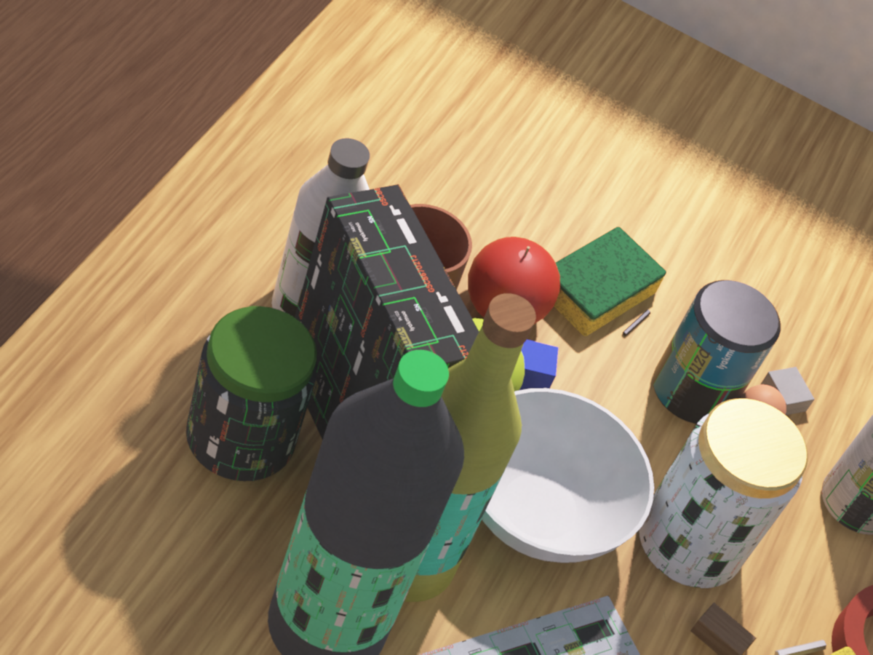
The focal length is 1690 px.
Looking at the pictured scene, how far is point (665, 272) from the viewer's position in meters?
1.480

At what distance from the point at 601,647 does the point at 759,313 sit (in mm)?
302

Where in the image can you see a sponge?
[605,280]

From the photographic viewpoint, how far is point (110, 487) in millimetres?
1252

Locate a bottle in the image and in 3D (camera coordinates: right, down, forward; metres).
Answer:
(368, 514), at (-0.042, 0.114, 1.033)

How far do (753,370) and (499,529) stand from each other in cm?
26.8

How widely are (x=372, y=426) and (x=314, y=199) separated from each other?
317mm

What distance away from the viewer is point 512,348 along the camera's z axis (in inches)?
41.43

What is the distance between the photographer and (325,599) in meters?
1.120

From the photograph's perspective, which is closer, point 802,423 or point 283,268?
point 283,268

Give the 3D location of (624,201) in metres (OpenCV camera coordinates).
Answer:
(0.174, -0.116, 1.565)

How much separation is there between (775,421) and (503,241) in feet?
0.945

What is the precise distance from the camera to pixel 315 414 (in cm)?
132.4

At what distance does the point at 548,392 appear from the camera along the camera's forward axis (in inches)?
52.40

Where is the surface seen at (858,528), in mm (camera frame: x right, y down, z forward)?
(344, 163, 1378)

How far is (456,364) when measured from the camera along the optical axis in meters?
1.113

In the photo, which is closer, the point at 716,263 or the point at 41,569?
the point at 41,569

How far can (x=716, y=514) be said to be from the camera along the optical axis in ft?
4.061

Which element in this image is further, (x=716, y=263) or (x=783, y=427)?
(x=716, y=263)
